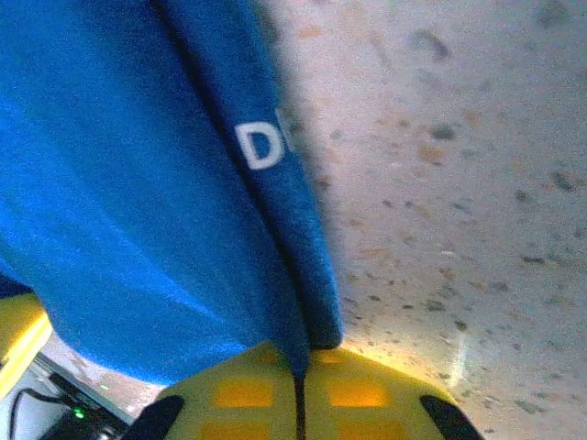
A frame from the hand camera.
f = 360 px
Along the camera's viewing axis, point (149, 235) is 8.9cm out.
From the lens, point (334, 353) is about 8.0cm away.
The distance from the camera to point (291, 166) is 6.1cm.
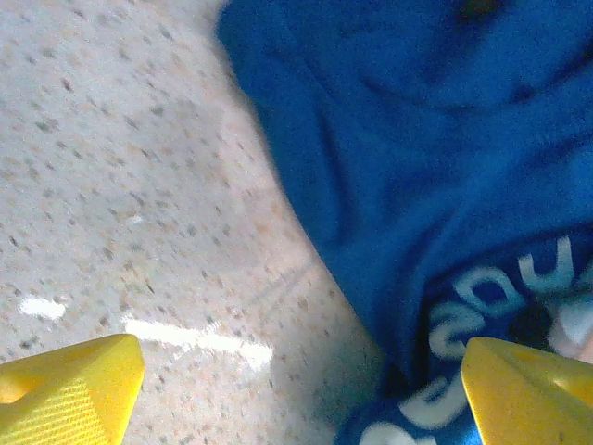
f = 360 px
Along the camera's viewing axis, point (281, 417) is 17.2cm out.
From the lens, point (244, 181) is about 14.2cm away.
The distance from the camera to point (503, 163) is 14.8cm.
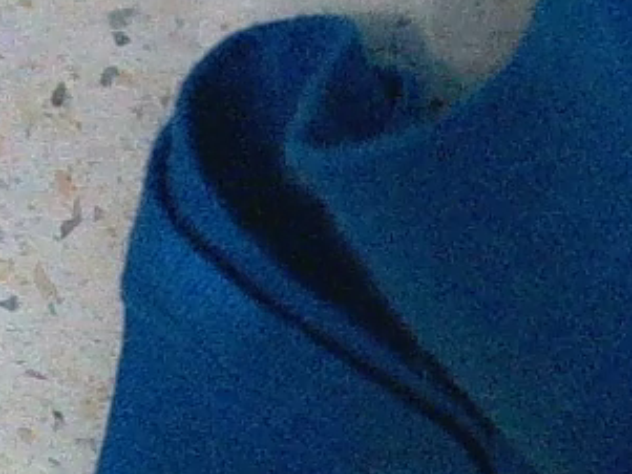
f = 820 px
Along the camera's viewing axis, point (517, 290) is 8.1cm out.
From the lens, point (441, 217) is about 8.1cm away.
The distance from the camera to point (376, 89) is 8.0cm.
